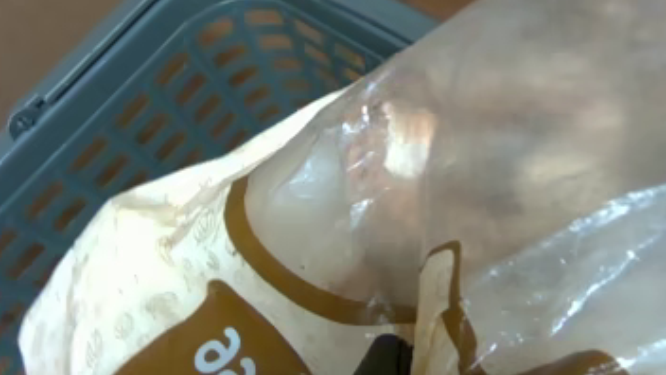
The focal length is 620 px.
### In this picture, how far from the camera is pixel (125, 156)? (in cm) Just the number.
41.0

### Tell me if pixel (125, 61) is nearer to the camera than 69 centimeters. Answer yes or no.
yes

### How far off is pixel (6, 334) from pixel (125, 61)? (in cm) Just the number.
19.2

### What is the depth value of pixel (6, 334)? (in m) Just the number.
0.423

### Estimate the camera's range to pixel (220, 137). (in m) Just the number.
0.463

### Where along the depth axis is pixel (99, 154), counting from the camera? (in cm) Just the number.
39.5

